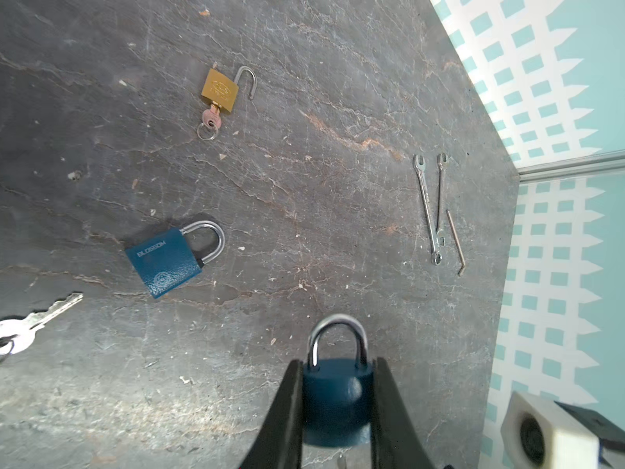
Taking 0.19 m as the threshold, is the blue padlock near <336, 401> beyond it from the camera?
No.
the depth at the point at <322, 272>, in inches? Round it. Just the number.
11
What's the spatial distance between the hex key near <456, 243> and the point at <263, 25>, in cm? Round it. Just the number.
42
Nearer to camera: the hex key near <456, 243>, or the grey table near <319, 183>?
grey table
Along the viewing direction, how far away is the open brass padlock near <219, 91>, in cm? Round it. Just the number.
22
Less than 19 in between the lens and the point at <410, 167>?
Yes.
